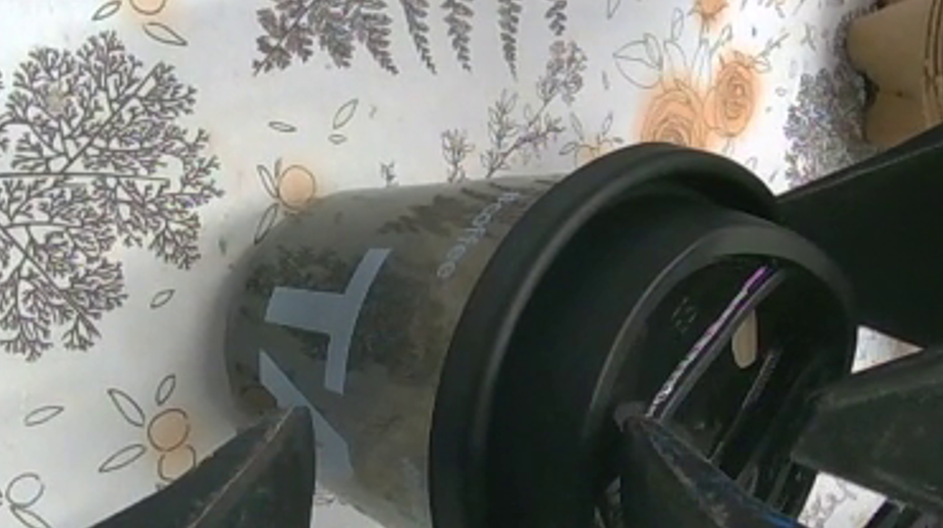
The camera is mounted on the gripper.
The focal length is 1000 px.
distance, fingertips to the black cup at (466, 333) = 0.02 meters
